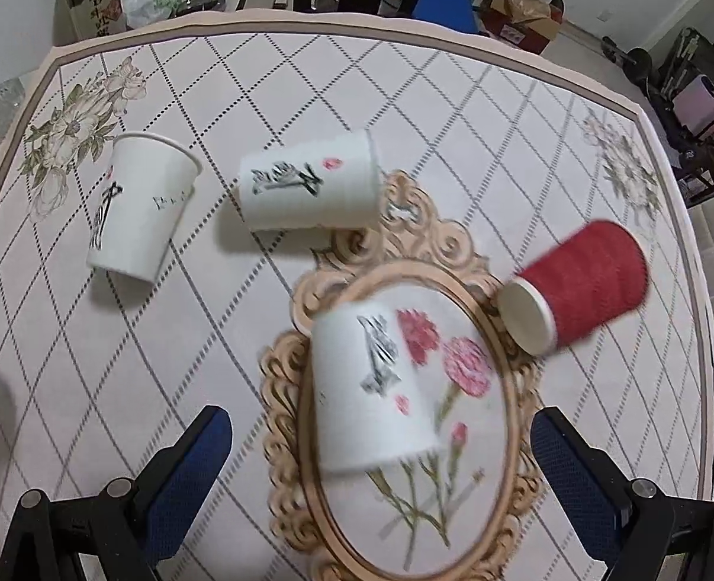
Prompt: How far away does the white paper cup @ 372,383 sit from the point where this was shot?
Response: approximately 18.7 centimetres

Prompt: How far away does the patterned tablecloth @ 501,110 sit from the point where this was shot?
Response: approximately 34.5 centimetres

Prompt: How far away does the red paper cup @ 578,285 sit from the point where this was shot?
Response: approximately 22.2 centimetres

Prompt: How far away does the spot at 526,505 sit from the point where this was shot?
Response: approximately 24.0 centimetres

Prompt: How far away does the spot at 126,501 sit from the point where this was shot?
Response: approximately 6.3 centimetres

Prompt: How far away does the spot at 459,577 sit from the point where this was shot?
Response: approximately 21.7 centimetres

